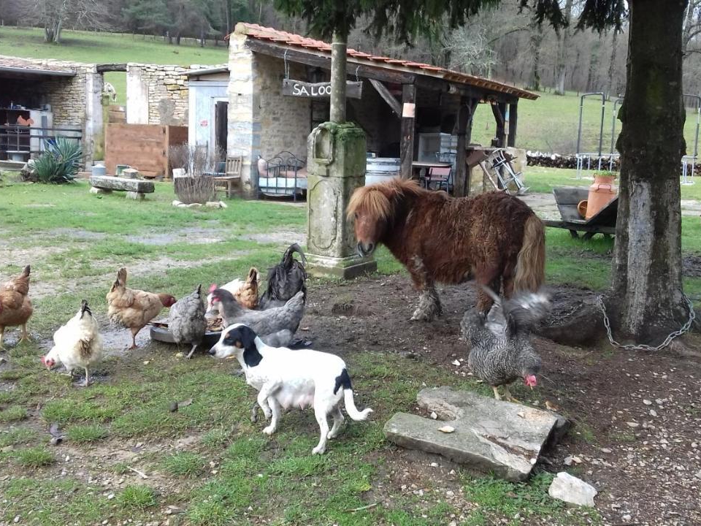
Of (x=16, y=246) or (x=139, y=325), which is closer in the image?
(x=139, y=325)

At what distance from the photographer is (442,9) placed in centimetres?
523

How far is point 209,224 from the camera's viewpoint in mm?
12791

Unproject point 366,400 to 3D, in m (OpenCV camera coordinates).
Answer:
(0.12, 0.98, 4.50)

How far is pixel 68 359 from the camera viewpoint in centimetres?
474

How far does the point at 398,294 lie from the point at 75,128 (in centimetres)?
2362

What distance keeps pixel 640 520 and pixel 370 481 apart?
142 centimetres

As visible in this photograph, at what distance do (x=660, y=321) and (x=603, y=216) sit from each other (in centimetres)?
446

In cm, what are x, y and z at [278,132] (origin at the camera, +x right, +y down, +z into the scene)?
(-206, -374, 1824)

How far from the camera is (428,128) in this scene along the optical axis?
20693 millimetres

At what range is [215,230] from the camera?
12152 millimetres

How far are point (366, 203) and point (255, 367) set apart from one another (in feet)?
8.65

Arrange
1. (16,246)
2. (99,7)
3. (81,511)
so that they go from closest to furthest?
(81,511), (16,246), (99,7)

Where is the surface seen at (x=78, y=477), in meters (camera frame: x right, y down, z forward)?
(-1.52, 1.20, 3.58)

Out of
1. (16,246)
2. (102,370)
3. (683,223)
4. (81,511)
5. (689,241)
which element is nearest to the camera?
(81,511)

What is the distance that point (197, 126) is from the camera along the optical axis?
66.0 ft

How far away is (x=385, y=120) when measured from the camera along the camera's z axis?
22.0 metres

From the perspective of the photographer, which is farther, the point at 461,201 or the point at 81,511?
the point at 461,201

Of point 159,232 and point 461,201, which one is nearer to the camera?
point 461,201

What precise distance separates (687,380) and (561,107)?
42671 mm

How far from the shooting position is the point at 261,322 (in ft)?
16.4

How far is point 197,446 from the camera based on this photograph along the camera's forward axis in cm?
391

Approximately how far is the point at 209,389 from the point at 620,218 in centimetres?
397
